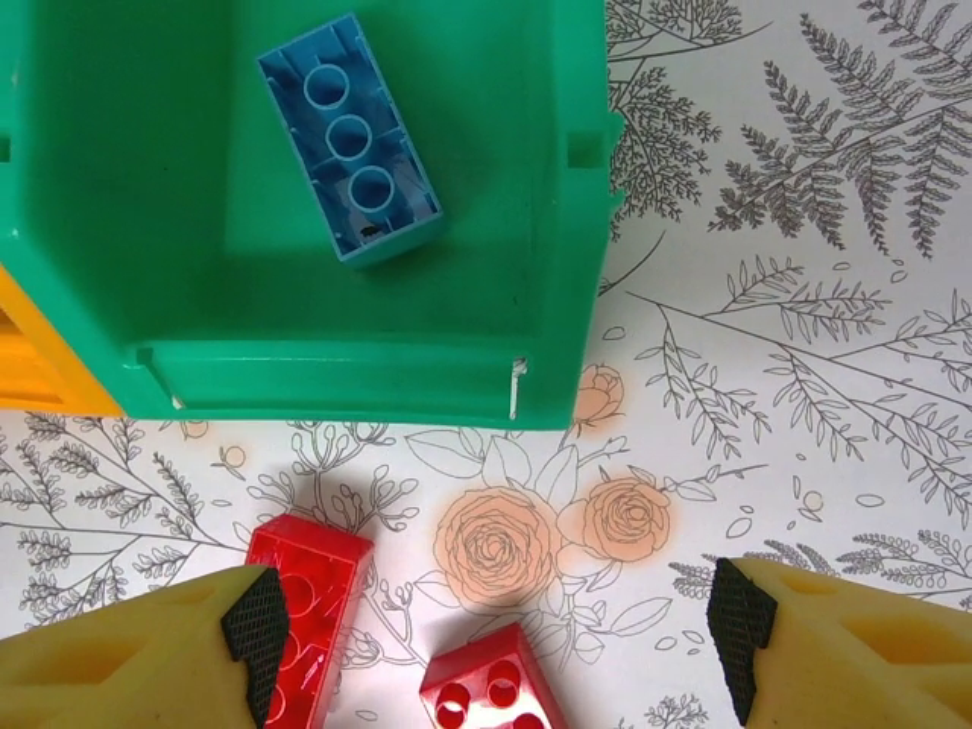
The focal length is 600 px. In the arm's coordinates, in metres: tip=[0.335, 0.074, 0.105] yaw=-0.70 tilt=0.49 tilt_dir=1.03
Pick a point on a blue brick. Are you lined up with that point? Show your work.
Blue brick: at (342, 120)
Going straight down, the gripper lands at: (519, 492)
Offset right in the picture: about -0.046 m
Offset up in the picture: about 0.107 m
Picture right, in the arm's axes = (cos(yaw), sin(yaw)) = (cos(-0.70), sin(-0.70)) = (0.765, -0.644)
Picture up, in the arm's axes = (-sin(yaw), cos(yaw)) = (0.644, 0.765)
Move = offset right * picture right + offset up * picture up = -0.046 * (0.765, -0.644) + 0.107 * (0.644, 0.765) = (0.034, 0.111) m
New position = tip + move = (0.335, 0.074) + (0.034, 0.111) = (0.369, 0.185) m
Distance to move = sqrt(0.034^2 + 0.111^2) = 0.116 m
Lined up (within 0.02 m)? 0.116 >= 0.02, so no
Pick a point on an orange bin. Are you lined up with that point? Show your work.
Orange bin: at (41, 372)
Going straight down, the gripper lands at: (519, 492)
Offset right in the picture: about -0.124 m
Offset up in the picture: about 0.038 m
Picture right, in the arm's axes = (cos(yaw), sin(yaw)) = (cos(-0.70), sin(-0.70)) = (0.765, -0.644)
Picture up, in the arm's axes = (-sin(yaw), cos(yaw)) = (0.644, 0.765)
Move = offset right * picture right + offset up * picture up = -0.124 * (0.765, -0.644) + 0.038 * (0.644, 0.765) = (-0.070, 0.109) m
New position = tip + move = (0.335, 0.074) + (-0.070, 0.109) = (0.265, 0.183) m
Distance to move = sqrt((-0.070)^2 + 0.109^2) = 0.130 m
Lined up (within 0.02 m)? 0.130 >= 0.02, so no
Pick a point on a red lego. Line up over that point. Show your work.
Red lego: at (322, 562)
Going straight down, the gripper lands at: (519, 492)
Offset right in the picture: about -0.055 m
Offset up in the picture: about -0.016 m
Picture right, in the arm's axes = (cos(yaw), sin(yaw)) = (cos(-0.70), sin(-0.70)) = (0.765, -0.644)
Picture up, in the arm's axes = (-sin(yaw), cos(yaw)) = (0.644, 0.765)
Move = offset right * picture right + offset up * picture up = -0.055 * (0.765, -0.644) + (-0.016) * (0.644, 0.765) = (-0.052, 0.023) m
New position = tip + move = (0.335, 0.074) + (-0.052, 0.023) = (0.283, 0.097) m
Distance to move = sqrt((-0.052)^2 + 0.023^2) = 0.057 m
Already lined up (within 0.02 m)? 0.057 >= 0.02, so no
